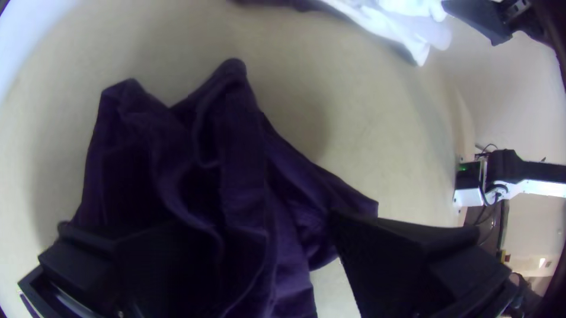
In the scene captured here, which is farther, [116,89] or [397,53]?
[397,53]

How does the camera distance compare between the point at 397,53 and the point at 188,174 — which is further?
the point at 397,53

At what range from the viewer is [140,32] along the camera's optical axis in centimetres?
13.5

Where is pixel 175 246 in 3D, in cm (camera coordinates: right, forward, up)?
(-4.4, 7.0, -3.6)

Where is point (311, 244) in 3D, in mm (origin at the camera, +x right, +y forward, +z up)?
(21, 137, -61)

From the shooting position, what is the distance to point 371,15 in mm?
197

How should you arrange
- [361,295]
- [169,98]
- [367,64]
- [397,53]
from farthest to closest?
[397,53] → [367,64] → [169,98] → [361,295]

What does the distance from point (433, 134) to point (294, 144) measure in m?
0.25

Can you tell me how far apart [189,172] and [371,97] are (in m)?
0.20

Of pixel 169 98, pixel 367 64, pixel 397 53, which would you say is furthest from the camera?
pixel 397 53

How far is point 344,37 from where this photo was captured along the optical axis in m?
0.22

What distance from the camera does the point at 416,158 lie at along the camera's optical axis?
0.23 m

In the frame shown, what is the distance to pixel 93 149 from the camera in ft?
0.32

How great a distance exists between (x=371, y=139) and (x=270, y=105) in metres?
0.11

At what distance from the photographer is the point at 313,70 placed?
190 mm

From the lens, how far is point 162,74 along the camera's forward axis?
0.14 m

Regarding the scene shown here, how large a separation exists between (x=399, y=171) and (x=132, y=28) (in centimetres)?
33.3

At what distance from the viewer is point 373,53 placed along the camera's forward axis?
23.4 centimetres

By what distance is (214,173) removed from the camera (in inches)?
4.23

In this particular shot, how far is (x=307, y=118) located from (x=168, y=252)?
151 mm

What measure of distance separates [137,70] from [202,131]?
10.1 cm

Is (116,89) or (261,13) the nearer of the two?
(116,89)

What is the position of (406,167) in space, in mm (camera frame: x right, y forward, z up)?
(153, 221, -10)
